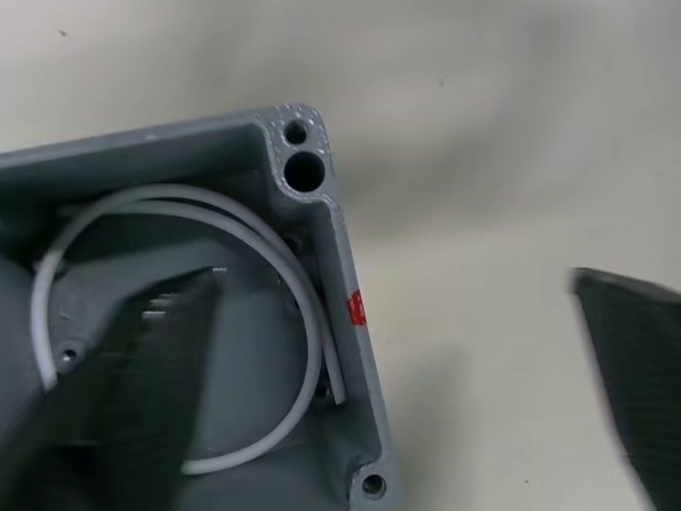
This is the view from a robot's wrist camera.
- distance from camera to point (205, 174): 12 cm.
- point (51, 186) or point (430, 38) in front: Point (51, 186).
- point (387, 3) distance from lens: 14 cm.
- distance from point (205, 174) to point (213, 478): 7 cm.
- point (213, 478) depth (from camera): 12 cm.
- point (42, 56) camera depth: 12 cm.
- point-to-point distance point (430, 38)–point (51, 186): 10 cm.
